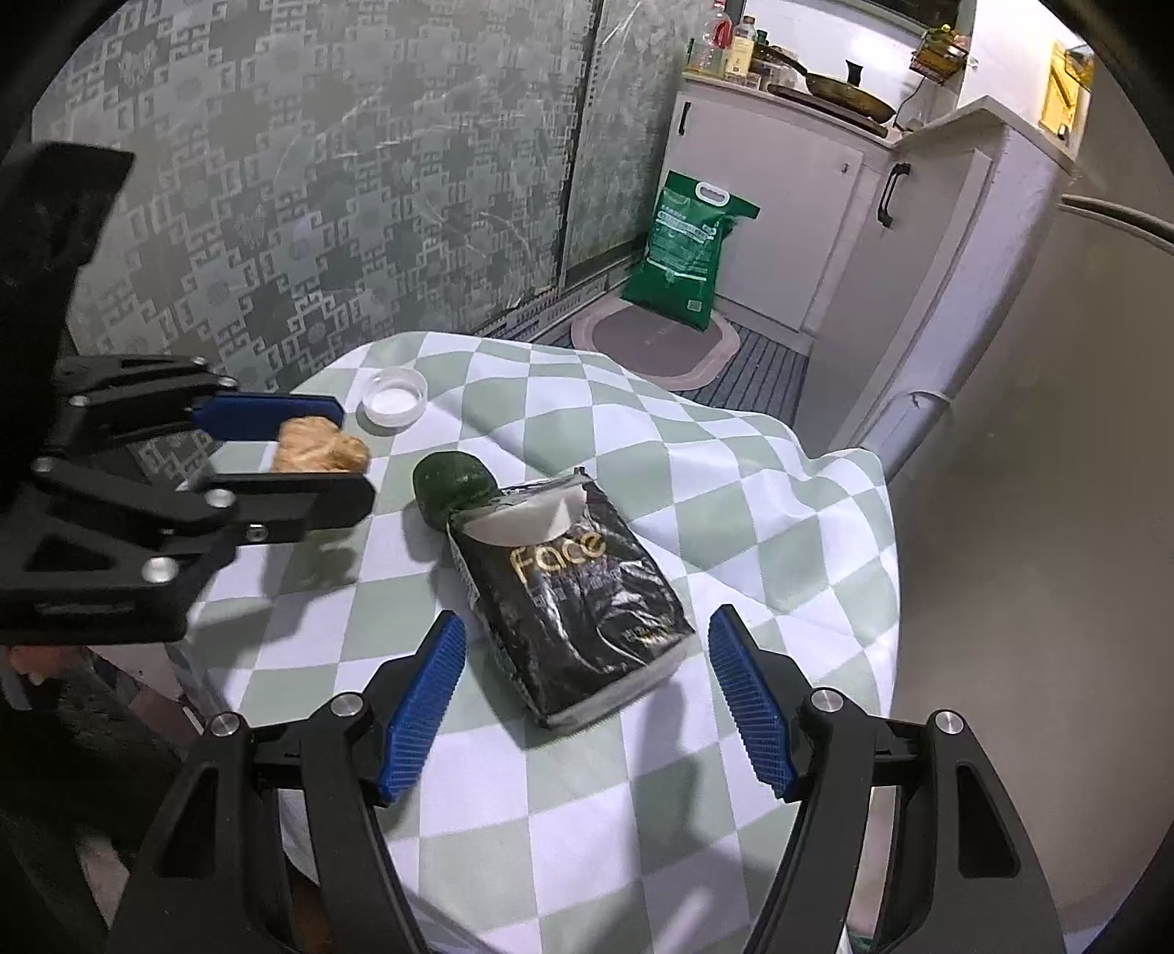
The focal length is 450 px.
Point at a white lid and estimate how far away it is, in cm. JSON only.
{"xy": [397, 392], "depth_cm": 19.8}
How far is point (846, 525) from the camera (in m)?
0.167
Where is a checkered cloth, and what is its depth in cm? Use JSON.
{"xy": [637, 833], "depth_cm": 9.8}
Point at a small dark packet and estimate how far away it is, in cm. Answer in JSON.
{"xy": [585, 617], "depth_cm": 12.3}
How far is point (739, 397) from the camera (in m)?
1.016
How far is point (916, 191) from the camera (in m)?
0.391
